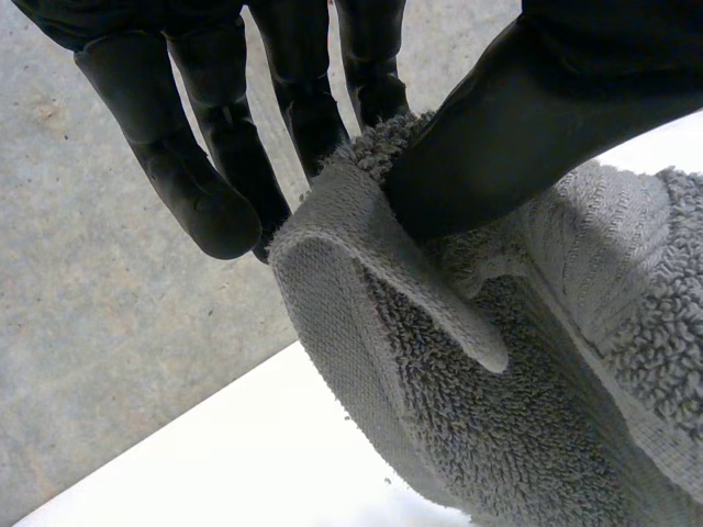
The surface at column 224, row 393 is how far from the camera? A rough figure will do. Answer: 578mm
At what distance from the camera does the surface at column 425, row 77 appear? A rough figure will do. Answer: 702mm
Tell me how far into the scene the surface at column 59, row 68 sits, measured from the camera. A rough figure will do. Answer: 507mm
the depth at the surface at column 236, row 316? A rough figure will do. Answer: 605mm
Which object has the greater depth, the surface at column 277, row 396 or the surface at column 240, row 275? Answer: the surface at column 240, row 275
